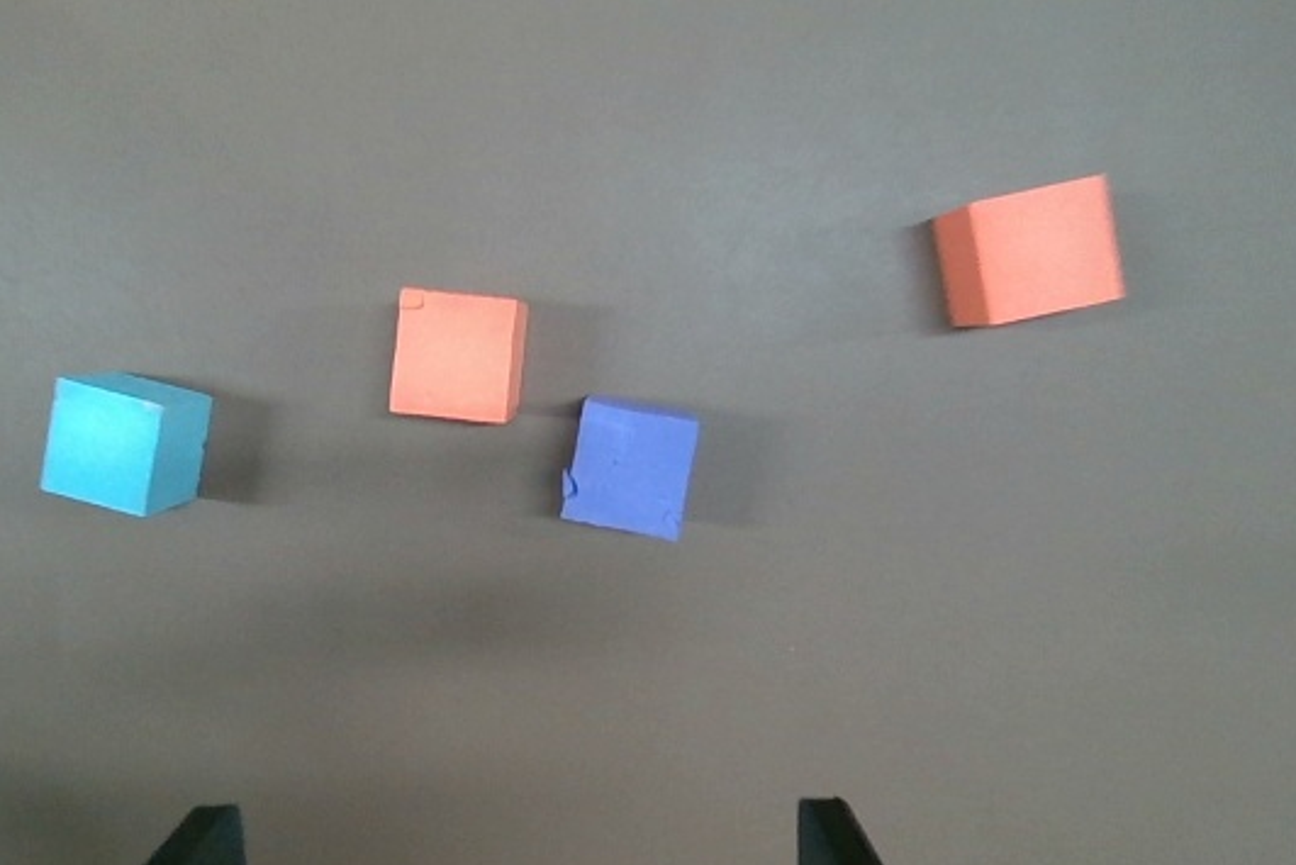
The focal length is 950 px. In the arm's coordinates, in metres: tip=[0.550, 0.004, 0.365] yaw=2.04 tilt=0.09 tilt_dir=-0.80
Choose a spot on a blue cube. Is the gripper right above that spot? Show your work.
Blue cube: pixel (127, 434)
Where the gripper would land: (612, 498)
Gap right in the image ≈ -0.250 m
Gap up in the image ≈ 0.034 m
Image right, in the arm's axes = (cos(yaw), sin(yaw)) = (cos(2.04), sin(2.04)) = (-0.452, 0.892)
Image up, in the arm's axes = (-sin(yaw), cos(yaw)) = (-0.892, -0.452)
Move = gap right × image right + gap up × image up = -0.250 × (-0.452, 0.892) + 0.034 × (-0.892, -0.452) = (0.083, -0.238) m
Target = tip + move = (0.550, 0.004) + (0.083, -0.238) = (0.633, -0.234) m
Length of the move = √(0.083² + (-0.238)²) = 0.252 m
Lined up (within 0.02 m)? 0.252 ≥ 0.02, so no
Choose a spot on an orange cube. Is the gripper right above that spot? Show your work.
Orange cube: pixel (1031, 252)
Where the gripper would land: (612, 498)
Gap right in the image ≈ 0.199 m
Gap up in the image ≈ 0.118 m
Image right, in the arm's axes = (cos(yaw), sin(yaw)) = (cos(2.04), sin(2.04)) = (-0.452, 0.892)
Image up, in the arm's axes = (-sin(yaw), cos(yaw)) = (-0.892, -0.452)
Move = gap right × image right + gap up × image up = 0.199 × (-0.452, 0.892) + 0.118 × (-0.892, -0.452) = (-0.195, 0.124) m
Target = tip + move = (0.550, 0.004) + (-0.195, 0.124) = (0.355, 0.128) m
Length of the move = √((-0.195)² + 0.124²) = 0.231 m
Lined up (within 0.02 m)? 0.231 ≥ 0.02, so no
